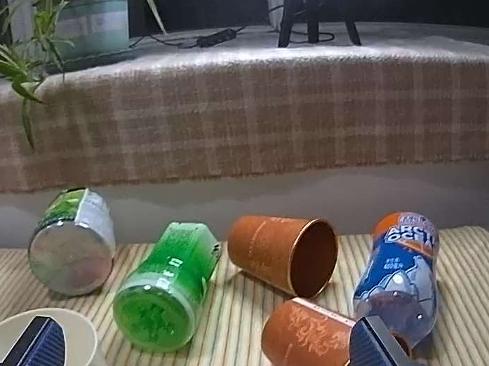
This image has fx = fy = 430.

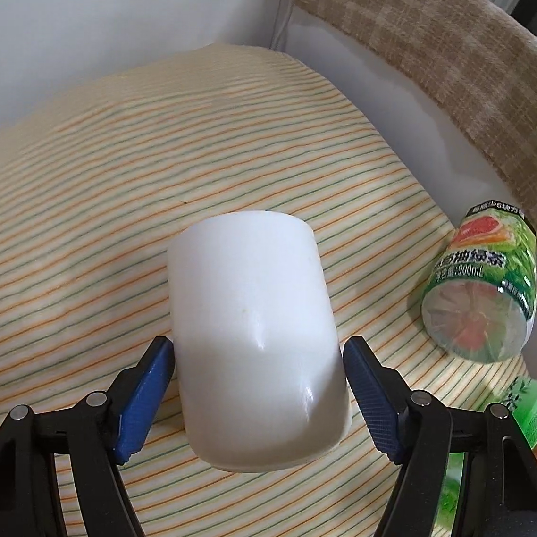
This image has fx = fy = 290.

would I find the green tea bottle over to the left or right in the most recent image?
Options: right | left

right

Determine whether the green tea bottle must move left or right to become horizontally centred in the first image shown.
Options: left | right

right

